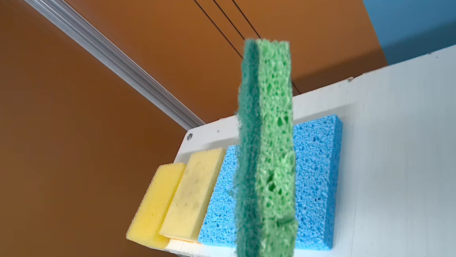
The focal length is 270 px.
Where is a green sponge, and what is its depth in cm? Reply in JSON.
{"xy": [266, 221], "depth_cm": 8.5}
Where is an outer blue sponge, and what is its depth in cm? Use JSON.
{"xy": [316, 134], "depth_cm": 26.1}
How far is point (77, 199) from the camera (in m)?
0.656
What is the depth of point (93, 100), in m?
0.697
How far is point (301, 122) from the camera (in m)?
0.308
